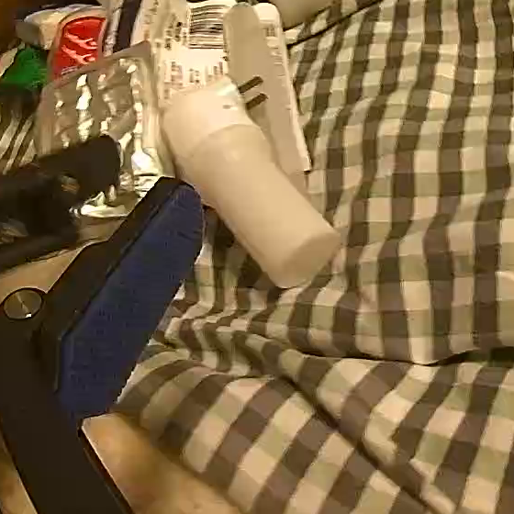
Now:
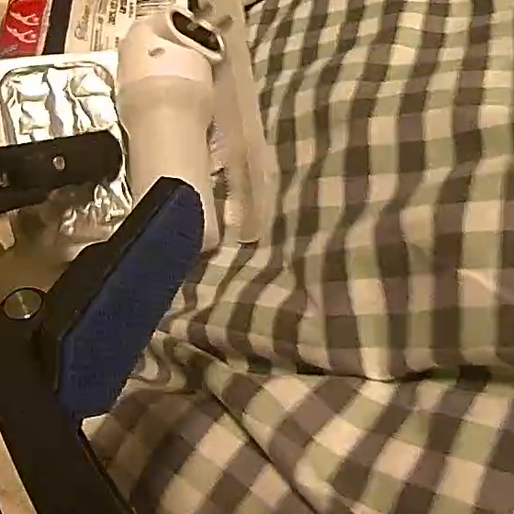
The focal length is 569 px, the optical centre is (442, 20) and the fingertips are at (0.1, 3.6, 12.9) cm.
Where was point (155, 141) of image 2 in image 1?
[218, 162]
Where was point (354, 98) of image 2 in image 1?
[399, 134]
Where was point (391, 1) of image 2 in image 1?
[426, 52]
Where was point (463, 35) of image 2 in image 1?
[489, 86]
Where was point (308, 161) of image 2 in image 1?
[356, 184]
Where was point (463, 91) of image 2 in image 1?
[492, 132]
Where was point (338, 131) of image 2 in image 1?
[385, 161]
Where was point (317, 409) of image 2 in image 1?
[375, 386]
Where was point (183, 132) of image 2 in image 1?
[238, 157]
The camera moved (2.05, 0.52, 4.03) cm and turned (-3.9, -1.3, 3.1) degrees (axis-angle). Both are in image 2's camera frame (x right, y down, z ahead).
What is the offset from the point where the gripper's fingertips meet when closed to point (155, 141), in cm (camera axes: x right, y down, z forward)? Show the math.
In image 1: (218, 162)
Lens distortion: too large to triangulate
Depth by eye ≈ 18.8 cm
Right of the camera ≈ -10.6 cm
Down from the camera ≈ 4.5 cm
Offset = (right, down, depth) - fingertips = (-10.6, 4.5, 18.8) - (0.1, 3.6, 12.9) = (-10.7, 0.9, 5.9) cm
Between the fingers? no
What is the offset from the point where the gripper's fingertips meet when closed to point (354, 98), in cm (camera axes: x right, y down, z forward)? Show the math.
In image 1: (399, 134)
Lens distortion: small
Corrected for the turn = (399, 134) rotated by (3.9, 1.3, -3.1) degrees = (417, 96)
Parallax in x = 417 - 354 = 63 px
Pixels from centre = 417 - 442 = -25 px
Depth = (focal length * move right - pixels from centre * move ahead) / parallax = (569 * 2.05 - (-25) * 4.03) / 63 = (1166.45 - (-100.75)) / 63 = 1267.2 / 63 = 20.1 cm
Right of the camera = (x - centre x) * depth / focal length = (354 - 442) * 20.1 / 569 = -3.1 cm
Down from the camera = (y - centre y) * depth / focal length = (98 - 20) * 20.1 / 569 = 2.8 cm
Offset = (right, down, depth) - fingertips = (-3.1, 2.8, 20.1) - (0.1, 3.6, 12.9) = (-3.2, -0.8, 7.2) cm
Between the fingers? no
